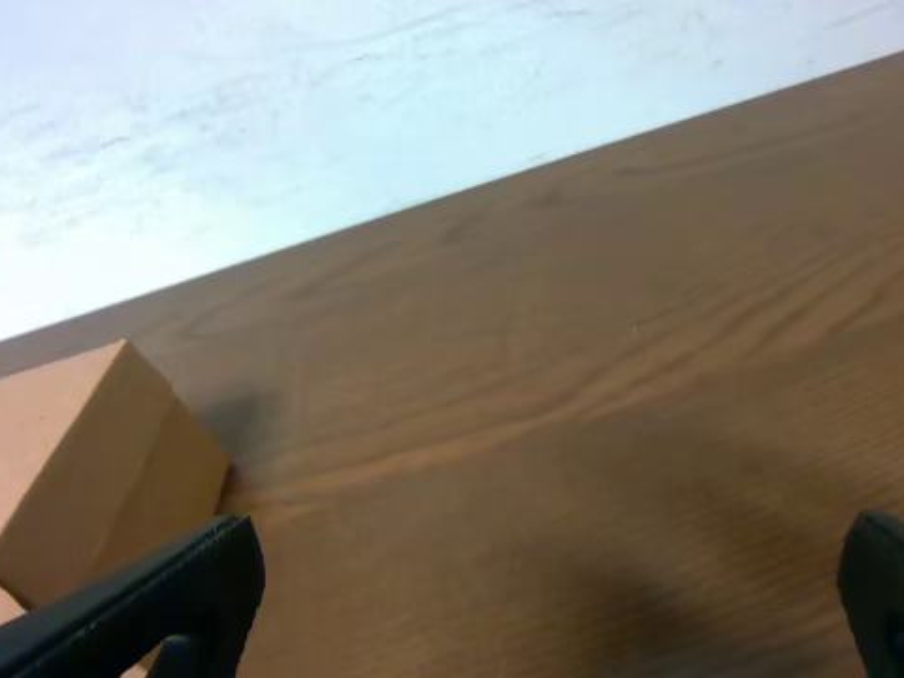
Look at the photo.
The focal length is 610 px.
**Question:** How far ahead, along the approach direction, is the box at [89, 464] from the gripper fingers? Reply in plain English.
**Answer:** Ignoring sideways offset, the box at [89, 464] is ahead of the fingertips along the tool axis by 5.7 in.

**Question:** What left-right shift would put the TCP in line with the box at [89, 464]? Reply in plain English.
**Answer:** The lateral shift required before the jaws line up with the box at [89, 464] is 7.9 in left.

